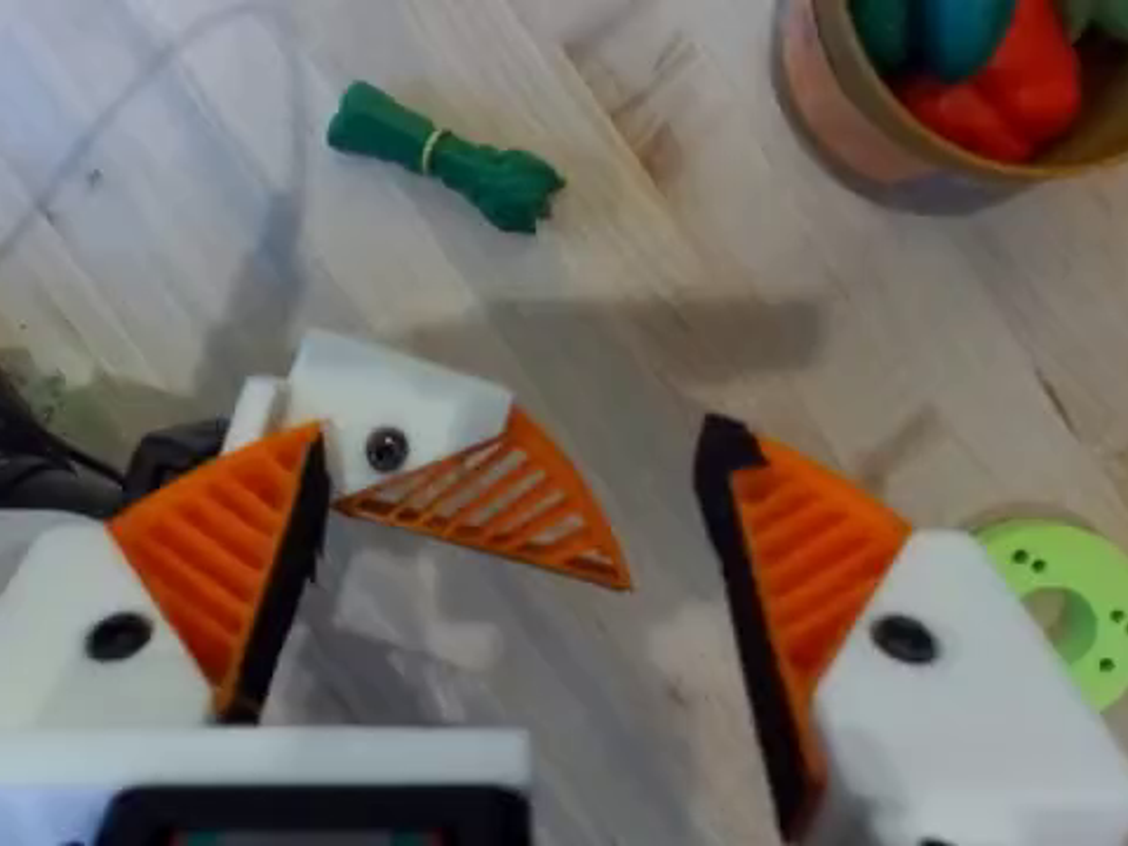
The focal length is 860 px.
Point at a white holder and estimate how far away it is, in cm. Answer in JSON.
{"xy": [386, 417], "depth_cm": 20.4}
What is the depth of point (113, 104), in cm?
37.8
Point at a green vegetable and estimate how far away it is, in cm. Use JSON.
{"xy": [445, 160], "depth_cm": 35.0}
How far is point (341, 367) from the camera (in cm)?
20.3
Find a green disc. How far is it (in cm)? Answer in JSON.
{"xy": [1063, 607], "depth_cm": 37.6}
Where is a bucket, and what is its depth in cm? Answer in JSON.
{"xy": [974, 83], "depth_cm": 30.4}
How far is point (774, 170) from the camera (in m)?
0.368
